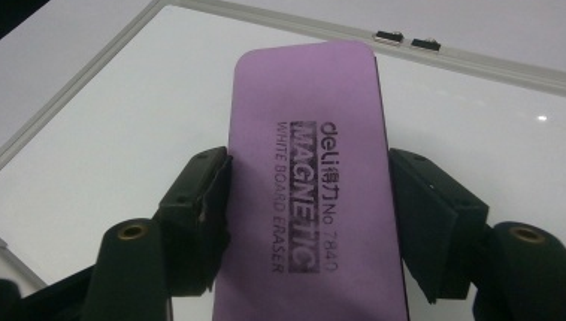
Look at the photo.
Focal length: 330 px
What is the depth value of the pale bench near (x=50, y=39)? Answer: 32.5 centimetres.
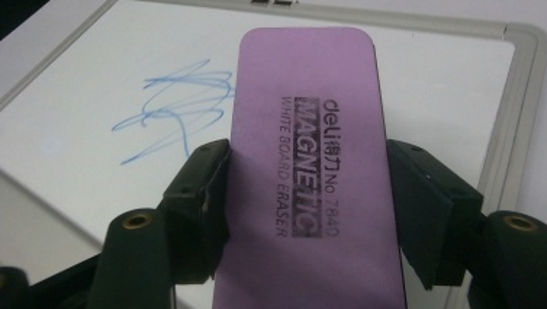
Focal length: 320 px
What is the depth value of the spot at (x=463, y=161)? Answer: 17.5 centimetres.
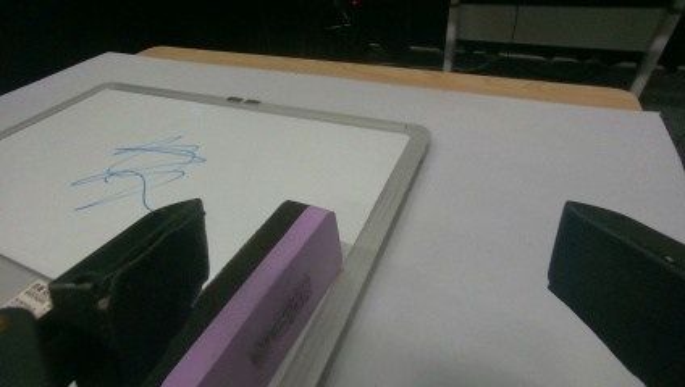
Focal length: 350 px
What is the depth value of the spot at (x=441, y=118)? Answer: 34.9 centimetres.
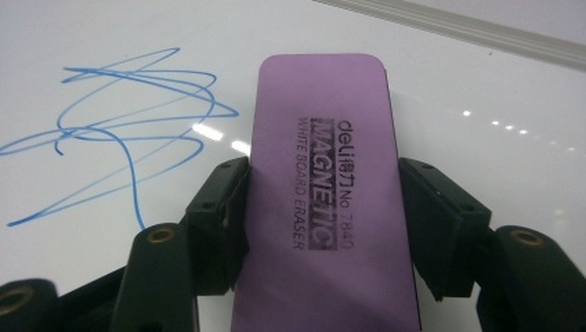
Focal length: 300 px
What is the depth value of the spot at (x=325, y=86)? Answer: 10.1 centimetres.
